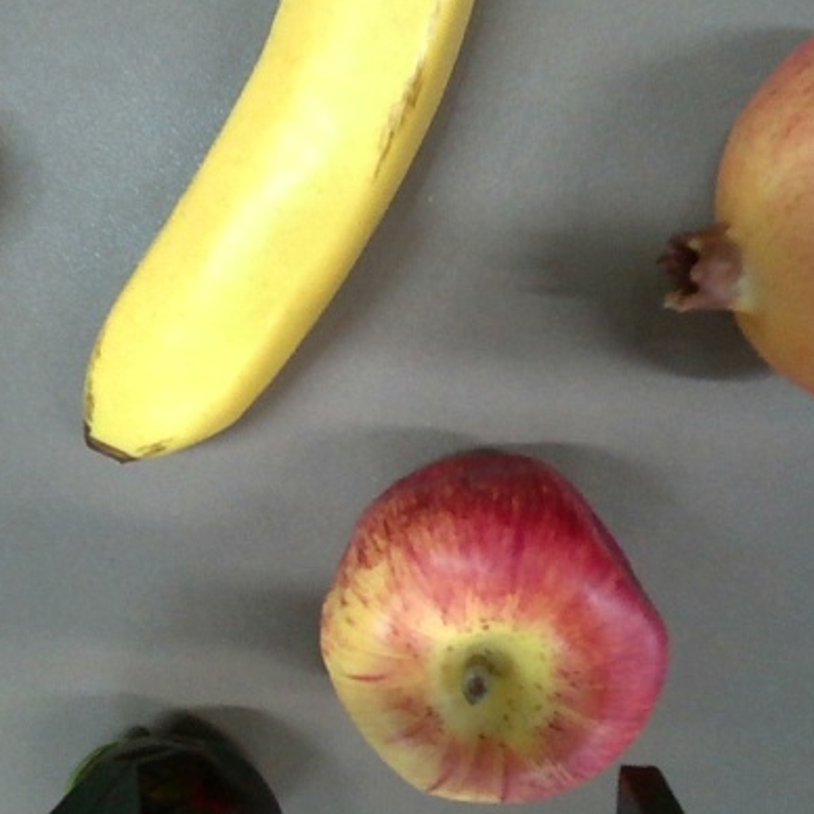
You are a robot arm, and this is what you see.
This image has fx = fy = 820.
Question: After exchanging the two side halves of this picture, would the right half contain the long yellow banana located at [277, 198]?
Answer: yes

Question: After a top-bottom mirror of this image, would the long yellow banana located at [277, 198] sit in the left or right half?
Answer: left

